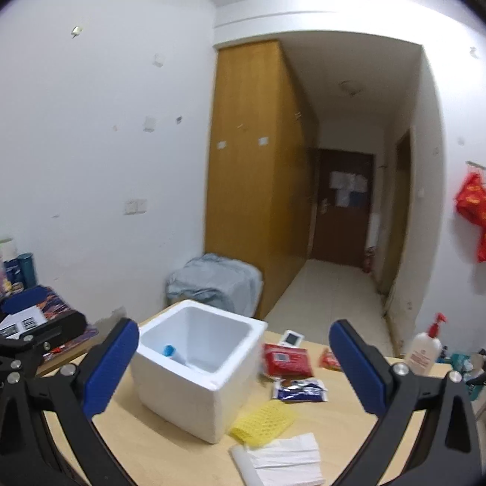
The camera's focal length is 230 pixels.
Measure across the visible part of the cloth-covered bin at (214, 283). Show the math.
Real size ≈ 73.5 cm
Edges: (168, 275), (262, 290)
Size in pixels = sqrt((262 - 168)^2 + (290 - 275)^2) = 95 px
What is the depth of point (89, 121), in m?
0.852
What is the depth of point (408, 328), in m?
1.328
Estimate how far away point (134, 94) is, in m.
1.029
